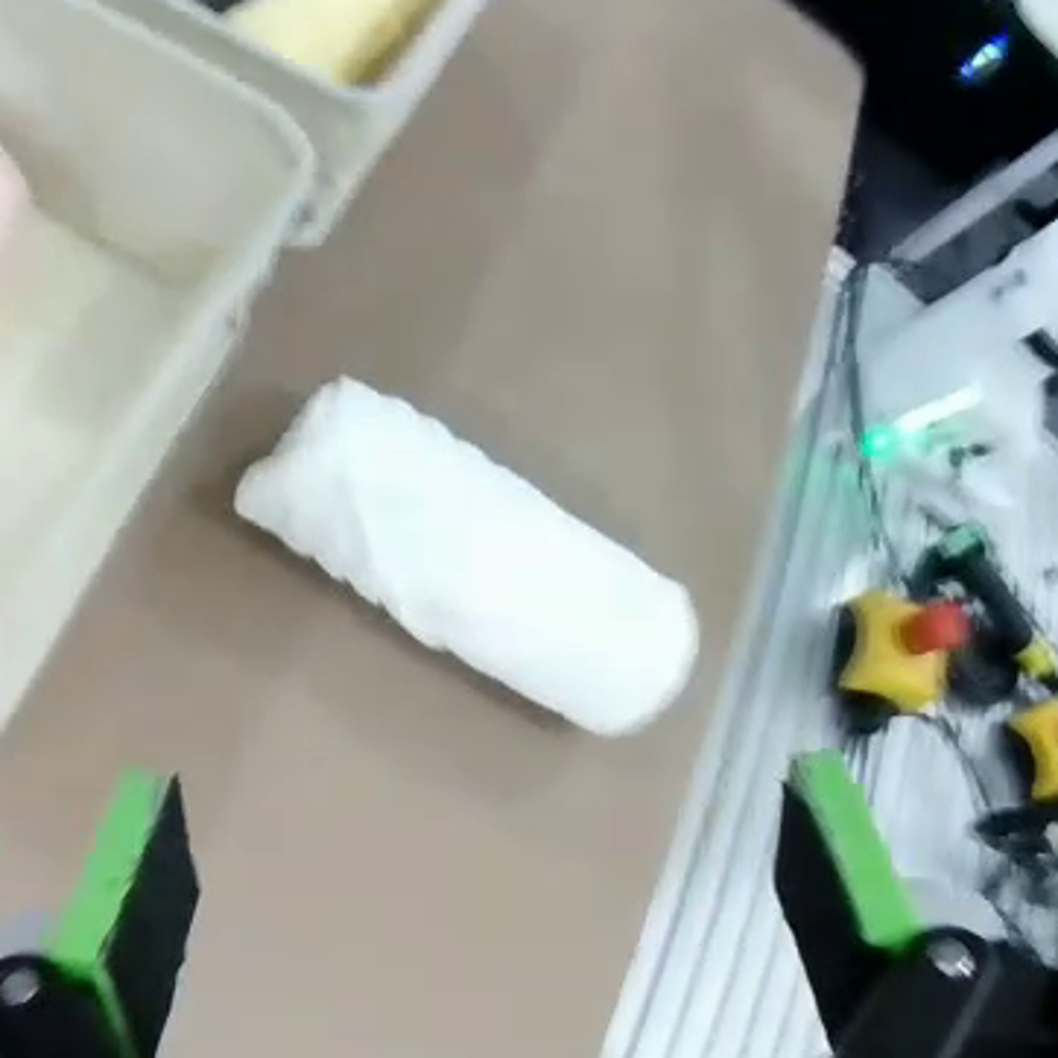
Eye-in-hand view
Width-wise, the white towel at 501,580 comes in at 3.3 in.
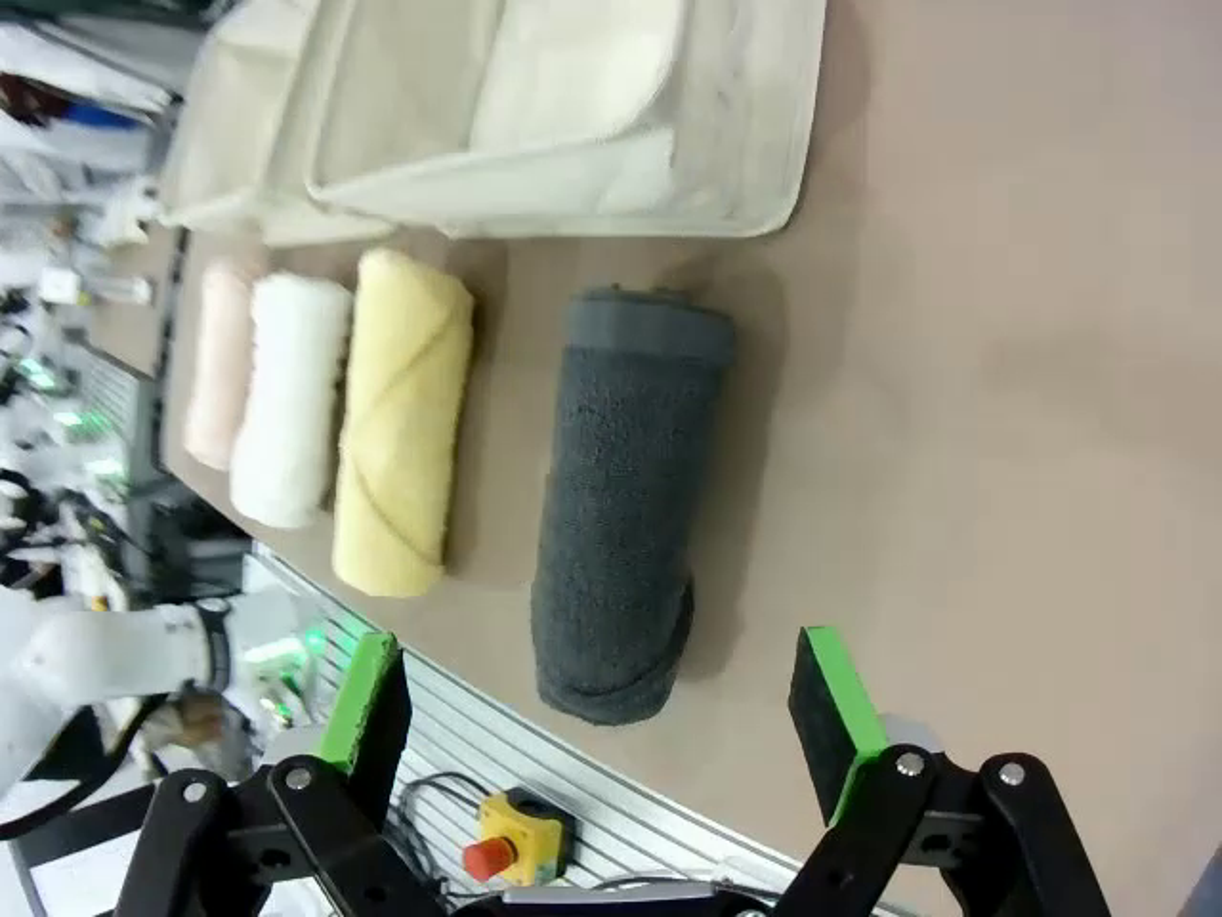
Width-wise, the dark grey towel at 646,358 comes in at 2.6 in.
